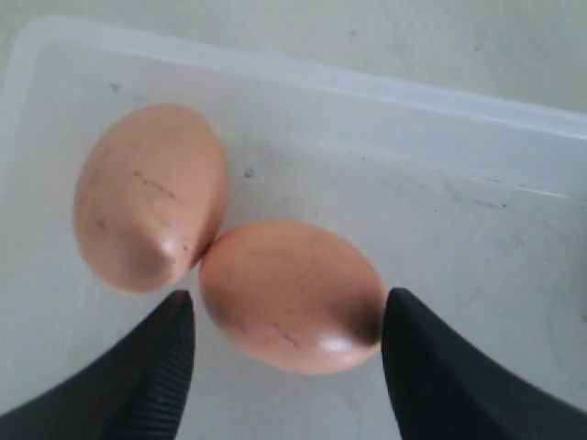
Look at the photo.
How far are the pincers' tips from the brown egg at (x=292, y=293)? 0.4 in, roughly.
